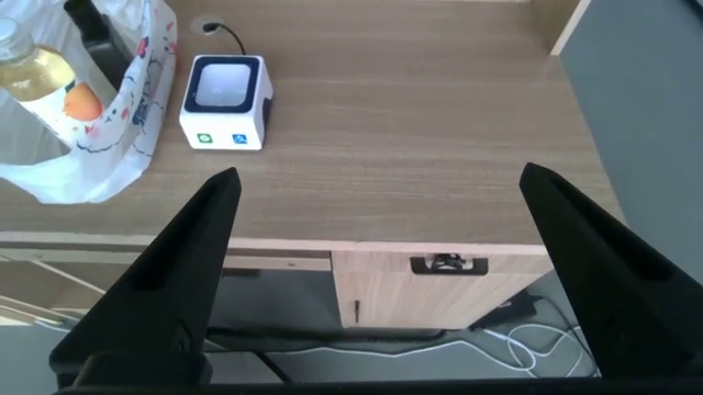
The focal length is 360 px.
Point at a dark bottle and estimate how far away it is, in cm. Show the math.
Position in the image: (103, 43)
Opposite edges: (87, 49), (115, 30)
Apparent span = √((115 - 87)² + (49 - 30)²) = 34 px
Real span ≈ 4.3 cm
Depth = focal length × real span / apparent span = 360 × 4.3 / 34 = 45.5 cm
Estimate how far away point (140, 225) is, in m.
0.41
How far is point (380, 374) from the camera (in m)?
1.02
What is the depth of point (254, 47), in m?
0.58
